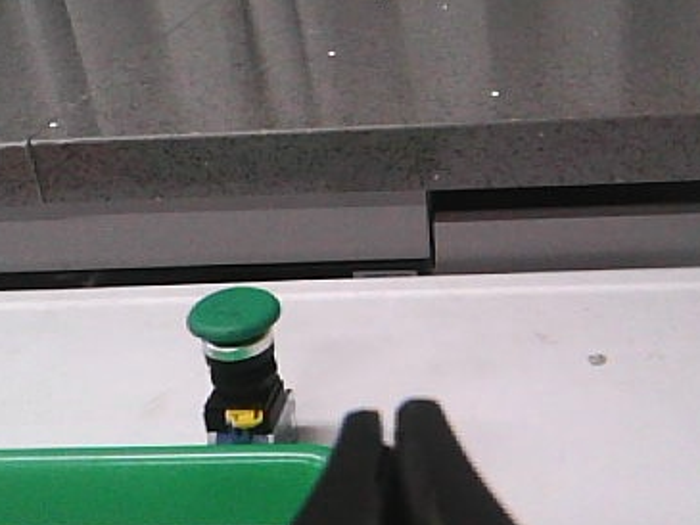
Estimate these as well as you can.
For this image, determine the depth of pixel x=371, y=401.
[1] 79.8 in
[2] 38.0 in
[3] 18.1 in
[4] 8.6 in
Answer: [3] 18.1 in
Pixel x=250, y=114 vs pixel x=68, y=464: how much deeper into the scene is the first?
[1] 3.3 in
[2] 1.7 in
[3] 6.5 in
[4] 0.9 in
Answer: [3] 6.5 in
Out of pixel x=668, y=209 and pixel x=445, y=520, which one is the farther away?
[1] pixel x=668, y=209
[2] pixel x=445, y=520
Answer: [1] pixel x=668, y=209
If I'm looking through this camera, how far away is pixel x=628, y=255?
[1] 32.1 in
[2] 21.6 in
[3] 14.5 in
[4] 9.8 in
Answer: [2] 21.6 in
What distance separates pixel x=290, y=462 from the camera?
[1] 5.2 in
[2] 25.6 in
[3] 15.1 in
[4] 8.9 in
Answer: [3] 15.1 in
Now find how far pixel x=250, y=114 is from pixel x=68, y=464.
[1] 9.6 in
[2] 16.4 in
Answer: [1] 9.6 in
